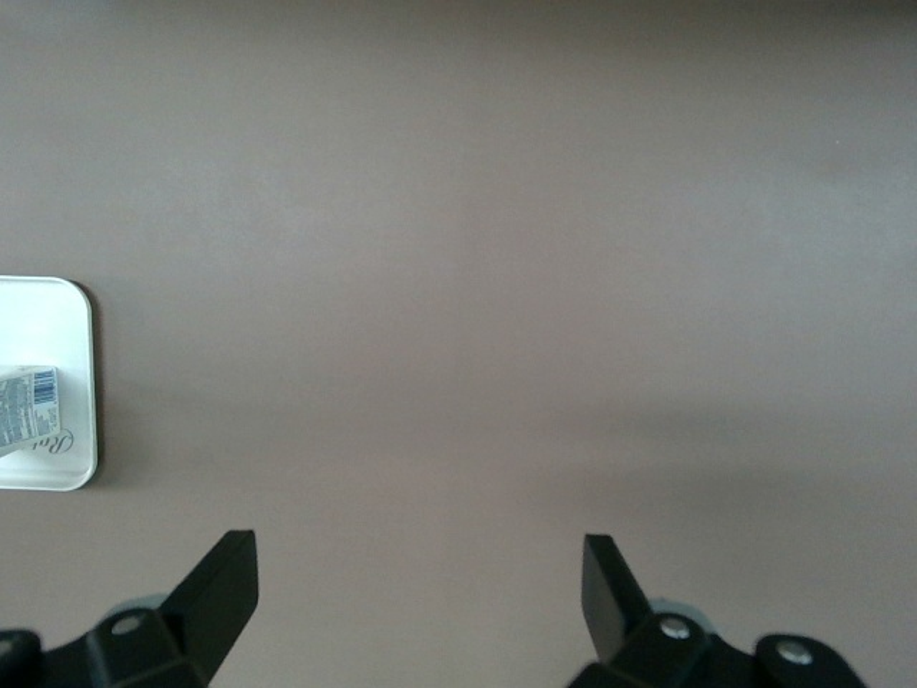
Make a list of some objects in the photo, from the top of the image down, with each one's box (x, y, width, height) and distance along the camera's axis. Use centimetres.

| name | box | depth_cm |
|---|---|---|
| white plastic tray | [0, 275, 97, 215] | 55.8 |
| small white box | [0, 366, 62, 88] | 53.7 |

